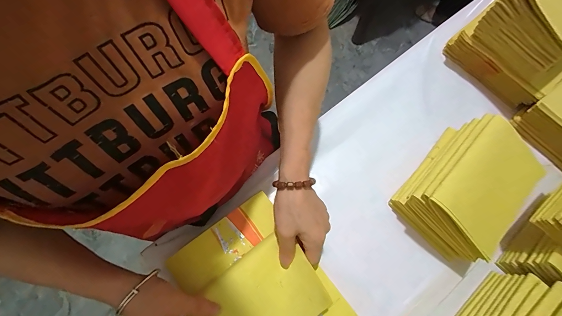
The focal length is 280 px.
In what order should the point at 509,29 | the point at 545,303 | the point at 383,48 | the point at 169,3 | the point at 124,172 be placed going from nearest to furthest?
the point at 169,3 < the point at 124,172 < the point at 545,303 < the point at 509,29 < the point at 383,48

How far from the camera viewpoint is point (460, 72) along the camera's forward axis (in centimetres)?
53.0

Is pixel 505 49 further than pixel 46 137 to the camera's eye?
Yes

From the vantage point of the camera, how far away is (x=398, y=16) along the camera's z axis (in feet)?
6.058

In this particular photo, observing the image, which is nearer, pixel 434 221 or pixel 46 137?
pixel 46 137

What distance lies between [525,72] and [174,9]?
523 millimetres

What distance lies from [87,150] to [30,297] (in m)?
1.516

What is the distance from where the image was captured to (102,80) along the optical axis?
163mm

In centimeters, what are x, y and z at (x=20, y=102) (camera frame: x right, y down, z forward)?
(-13.5, -2.9, 14.4)

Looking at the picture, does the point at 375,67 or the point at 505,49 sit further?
the point at 375,67

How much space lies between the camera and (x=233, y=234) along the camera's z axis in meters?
0.375

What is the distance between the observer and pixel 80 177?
0.616 feet

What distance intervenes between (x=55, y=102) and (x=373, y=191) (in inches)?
29.77

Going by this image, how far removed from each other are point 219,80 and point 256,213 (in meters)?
0.223

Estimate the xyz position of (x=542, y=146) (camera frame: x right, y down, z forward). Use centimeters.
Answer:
(44.8, -1.9, 48.2)

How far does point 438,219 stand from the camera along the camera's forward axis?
37.0cm

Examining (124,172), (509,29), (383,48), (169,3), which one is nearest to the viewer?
(169,3)

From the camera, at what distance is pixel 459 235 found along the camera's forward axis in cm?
35.6

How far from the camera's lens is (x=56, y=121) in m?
0.160

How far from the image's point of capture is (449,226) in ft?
1.190

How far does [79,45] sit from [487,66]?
578mm

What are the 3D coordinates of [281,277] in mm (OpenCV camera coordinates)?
(1, 148, 346)

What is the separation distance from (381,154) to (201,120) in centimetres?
63.8
